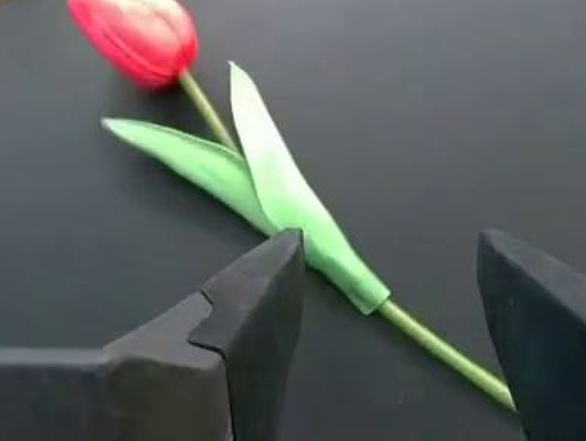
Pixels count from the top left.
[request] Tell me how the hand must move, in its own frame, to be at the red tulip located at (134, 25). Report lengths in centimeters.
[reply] Approximately 8.3 cm left, 4.4 cm up and 7.6 cm forward.
